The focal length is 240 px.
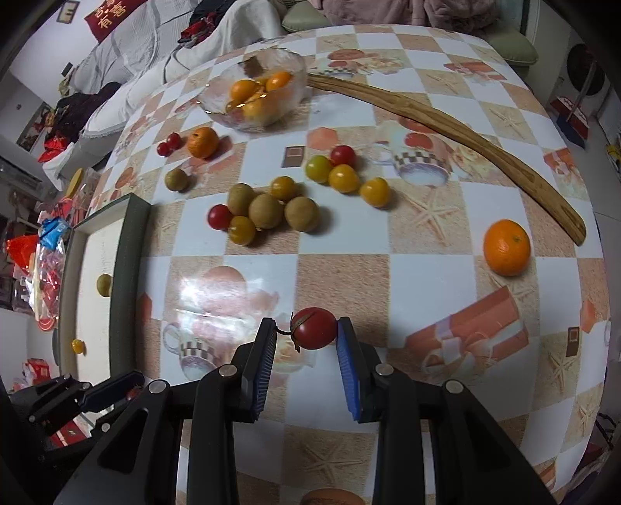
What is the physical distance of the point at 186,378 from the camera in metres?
0.17

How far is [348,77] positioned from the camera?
0.716 feet

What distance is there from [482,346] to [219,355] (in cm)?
19.7

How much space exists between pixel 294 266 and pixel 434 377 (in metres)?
0.13

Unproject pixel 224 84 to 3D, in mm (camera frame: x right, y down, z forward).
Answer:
(-100, -225, 222)

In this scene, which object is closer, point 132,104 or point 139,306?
point 139,306

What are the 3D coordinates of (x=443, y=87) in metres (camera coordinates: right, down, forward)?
(0.161, -0.207, 0.183)

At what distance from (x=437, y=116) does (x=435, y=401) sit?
8.89 inches

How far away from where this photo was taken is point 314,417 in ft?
0.46

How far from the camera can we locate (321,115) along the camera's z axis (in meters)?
0.21

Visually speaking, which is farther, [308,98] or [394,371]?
[308,98]

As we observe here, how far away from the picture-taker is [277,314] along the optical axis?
6.62 inches

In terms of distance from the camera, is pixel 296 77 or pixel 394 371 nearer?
pixel 394 371

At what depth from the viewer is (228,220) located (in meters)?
0.19

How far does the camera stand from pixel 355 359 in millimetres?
85

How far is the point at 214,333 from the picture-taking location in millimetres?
177

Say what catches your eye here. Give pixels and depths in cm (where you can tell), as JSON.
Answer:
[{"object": "long wooden stick", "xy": [458, 130], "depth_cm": 15.6}, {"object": "orange", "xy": [507, 248], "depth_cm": 11.1}, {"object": "red cherry tomato", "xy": [314, 328], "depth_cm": 11.3}, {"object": "glass bowl", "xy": [254, 91]}]

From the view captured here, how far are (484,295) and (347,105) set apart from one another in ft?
0.71
